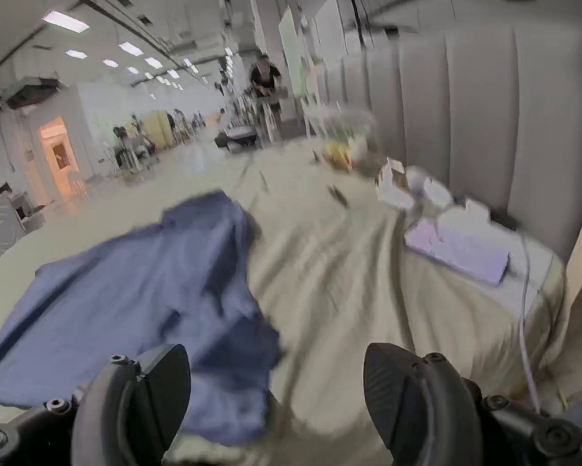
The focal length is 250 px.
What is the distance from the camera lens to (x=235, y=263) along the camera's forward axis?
15.88 inches

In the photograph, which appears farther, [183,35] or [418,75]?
[183,35]

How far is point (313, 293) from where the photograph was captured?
32.4 centimetres

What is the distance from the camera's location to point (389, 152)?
2.263 ft

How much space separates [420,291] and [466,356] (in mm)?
106

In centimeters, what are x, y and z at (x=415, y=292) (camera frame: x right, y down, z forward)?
(16.0, 7.4, 29.0)

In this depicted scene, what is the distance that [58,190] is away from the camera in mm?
5061

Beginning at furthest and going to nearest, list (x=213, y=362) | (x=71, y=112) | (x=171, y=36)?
1. (x=171, y=36)
2. (x=71, y=112)
3. (x=213, y=362)

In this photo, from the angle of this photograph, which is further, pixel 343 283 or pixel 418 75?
pixel 418 75

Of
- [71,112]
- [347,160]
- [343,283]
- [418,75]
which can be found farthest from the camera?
[71,112]

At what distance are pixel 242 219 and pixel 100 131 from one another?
25.075 feet

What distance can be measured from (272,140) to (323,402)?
420.2 cm

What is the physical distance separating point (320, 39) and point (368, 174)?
3.201 m

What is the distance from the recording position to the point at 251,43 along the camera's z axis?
230.25 inches

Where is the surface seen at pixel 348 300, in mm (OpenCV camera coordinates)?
(72, 84, 302)

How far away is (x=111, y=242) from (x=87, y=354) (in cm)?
37.6

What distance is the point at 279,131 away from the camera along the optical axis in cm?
463.3

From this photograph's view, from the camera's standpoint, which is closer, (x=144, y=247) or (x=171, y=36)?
(x=144, y=247)

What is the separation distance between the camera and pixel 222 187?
77.6 centimetres

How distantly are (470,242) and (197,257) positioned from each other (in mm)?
471

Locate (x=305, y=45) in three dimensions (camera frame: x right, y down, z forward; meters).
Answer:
(0.289, -3.115, 3.436)

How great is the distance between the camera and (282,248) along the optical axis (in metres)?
0.427

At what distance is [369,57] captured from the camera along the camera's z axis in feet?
1.960
